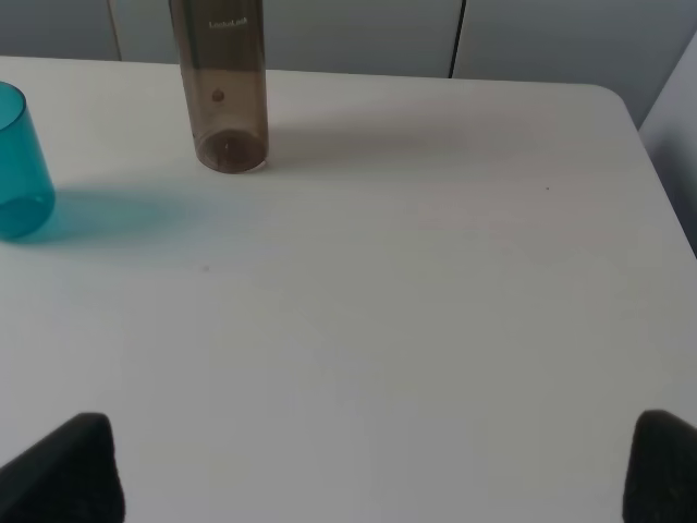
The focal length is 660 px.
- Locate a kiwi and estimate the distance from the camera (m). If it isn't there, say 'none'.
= none
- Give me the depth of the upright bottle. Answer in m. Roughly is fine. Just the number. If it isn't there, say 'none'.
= 0.44
